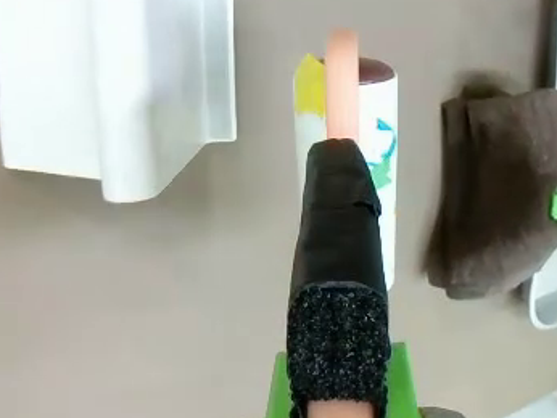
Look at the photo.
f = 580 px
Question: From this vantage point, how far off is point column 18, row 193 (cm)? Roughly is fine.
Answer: Approximately 31 centimeters

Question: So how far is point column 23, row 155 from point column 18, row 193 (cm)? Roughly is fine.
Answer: Approximately 3 centimeters

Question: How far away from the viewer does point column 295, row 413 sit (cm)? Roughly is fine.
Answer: Approximately 12 centimeters

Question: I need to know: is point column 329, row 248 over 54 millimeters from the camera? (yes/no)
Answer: Yes

